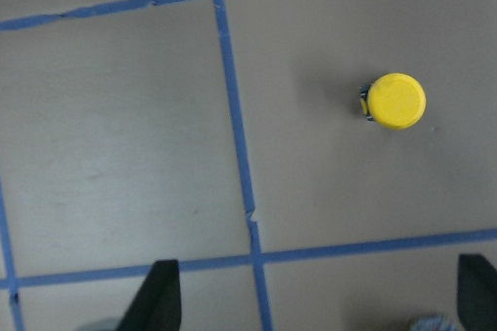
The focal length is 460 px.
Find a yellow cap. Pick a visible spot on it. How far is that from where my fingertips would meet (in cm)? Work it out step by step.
Where the fingertips would meet: at (315, 266), depth ≈ 16.0 cm
Yellow cap: at (396, 97), depth ≈ 30.8 cm
Ahead = object depth - fingertip depth = 30.8 - 16.0 = 14.8 cm
Right of the fingertips ≈ 6.5 cm
Down from the fingertips ≈ -6.1 cm
Straight-line distance = √(ahead² + right² + down²) = √(14.8² + 6.5² + (-6.1)²) = 17.3 cm
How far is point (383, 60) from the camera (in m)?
0.38
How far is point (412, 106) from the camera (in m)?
0.31
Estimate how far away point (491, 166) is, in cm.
37.9
